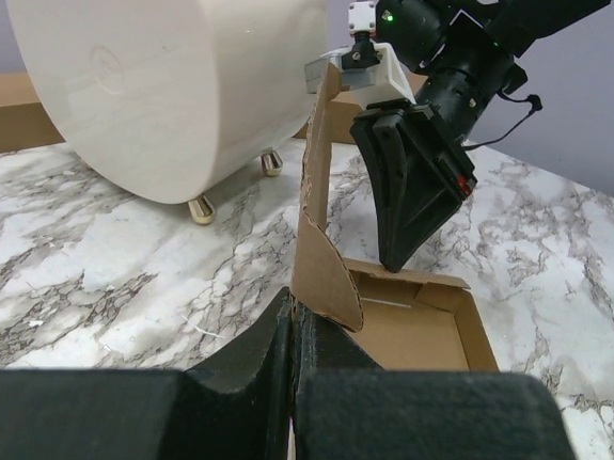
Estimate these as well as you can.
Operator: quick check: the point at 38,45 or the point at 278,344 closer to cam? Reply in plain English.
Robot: Pretty sure it's the point at 278,344.
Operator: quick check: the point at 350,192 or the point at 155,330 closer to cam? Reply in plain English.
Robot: Pretty sure it's the point at 155,330.
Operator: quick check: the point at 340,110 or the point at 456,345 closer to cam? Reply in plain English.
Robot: Pretty sure it's the point at 456,345.
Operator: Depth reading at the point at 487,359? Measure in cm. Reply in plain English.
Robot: It's 30.5 centimeters away.
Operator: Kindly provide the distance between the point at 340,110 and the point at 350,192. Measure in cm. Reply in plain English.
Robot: ~13.6 centimeters
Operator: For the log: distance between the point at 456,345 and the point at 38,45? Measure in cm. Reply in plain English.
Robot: 43.8 centimeters or so.
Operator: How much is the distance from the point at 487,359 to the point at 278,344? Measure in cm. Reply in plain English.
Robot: It's about 26.5 centimeters.
